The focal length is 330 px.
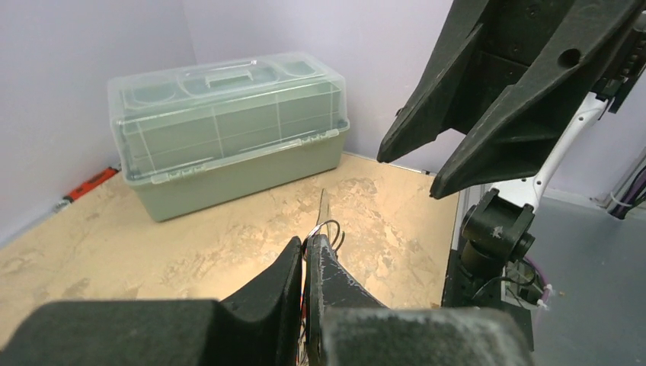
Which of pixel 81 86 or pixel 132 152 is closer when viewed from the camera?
pixel 132 152

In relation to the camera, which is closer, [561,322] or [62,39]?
[561,322]

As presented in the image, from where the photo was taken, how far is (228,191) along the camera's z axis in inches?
24.78

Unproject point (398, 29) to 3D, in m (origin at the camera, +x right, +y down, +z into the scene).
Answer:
(0.138, -0.309, 0.643)

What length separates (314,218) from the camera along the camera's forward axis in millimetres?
626

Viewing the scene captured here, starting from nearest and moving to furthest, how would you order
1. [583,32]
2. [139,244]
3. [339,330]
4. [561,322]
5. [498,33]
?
[339,330], [583,32], [498,33], [561,322], [139,244]

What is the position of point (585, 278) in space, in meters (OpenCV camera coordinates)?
(0.421, 0.152, 0.529)

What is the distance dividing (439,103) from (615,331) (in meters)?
0.52

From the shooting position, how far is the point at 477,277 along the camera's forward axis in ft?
1.64

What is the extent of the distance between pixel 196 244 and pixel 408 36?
1.832ft

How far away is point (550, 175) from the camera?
1.378 ft

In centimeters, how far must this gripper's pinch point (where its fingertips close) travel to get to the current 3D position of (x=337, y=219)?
47.9

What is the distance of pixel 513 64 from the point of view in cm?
17.7

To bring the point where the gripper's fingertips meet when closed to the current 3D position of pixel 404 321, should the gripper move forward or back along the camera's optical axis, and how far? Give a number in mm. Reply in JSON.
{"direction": "back", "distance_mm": 114}

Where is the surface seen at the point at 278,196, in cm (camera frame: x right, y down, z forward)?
(-10.2, 2.2, 67.3)

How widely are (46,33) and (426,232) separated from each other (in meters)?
0.77

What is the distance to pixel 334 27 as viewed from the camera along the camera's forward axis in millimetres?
692

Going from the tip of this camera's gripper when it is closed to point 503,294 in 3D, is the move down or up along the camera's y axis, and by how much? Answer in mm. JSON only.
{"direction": "down", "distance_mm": 142}

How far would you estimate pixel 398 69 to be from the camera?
27.11 inches

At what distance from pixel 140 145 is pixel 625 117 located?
2.716ft

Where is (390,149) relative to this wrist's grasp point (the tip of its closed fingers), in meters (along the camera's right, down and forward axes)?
(0.039, -0.043, 0.016)

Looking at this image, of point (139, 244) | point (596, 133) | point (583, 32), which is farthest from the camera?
point (596, 133)

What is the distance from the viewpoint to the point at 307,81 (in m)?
0.60

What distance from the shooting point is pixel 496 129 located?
0.14 metres

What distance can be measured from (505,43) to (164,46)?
2.740 ft

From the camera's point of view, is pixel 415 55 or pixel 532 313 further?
pixel 415 55

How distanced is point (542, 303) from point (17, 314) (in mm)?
765
